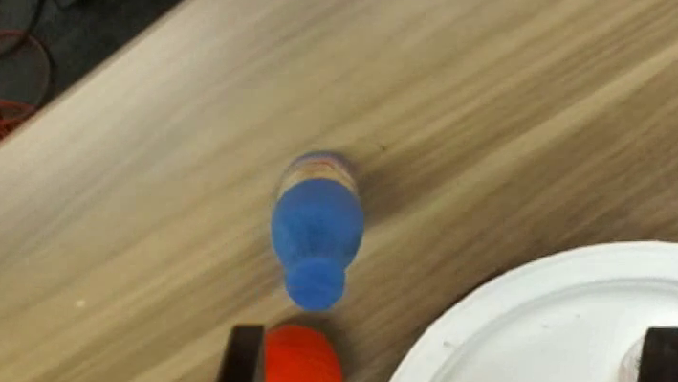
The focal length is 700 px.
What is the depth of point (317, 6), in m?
0.278
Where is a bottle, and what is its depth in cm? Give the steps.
Location: (317, 210)
Endpoints: (271, 231), (362, 231)
Apparent span = 362 - 271 = 91 px
Real span ~ 3.1 cm
Distance = focal length * real span / apparent span = 700 * 3.1 / 91 = 23.8 cm
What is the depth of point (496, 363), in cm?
32.4
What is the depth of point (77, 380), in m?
0.331
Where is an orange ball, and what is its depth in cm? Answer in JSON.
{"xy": [300, 356], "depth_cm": 28.6}
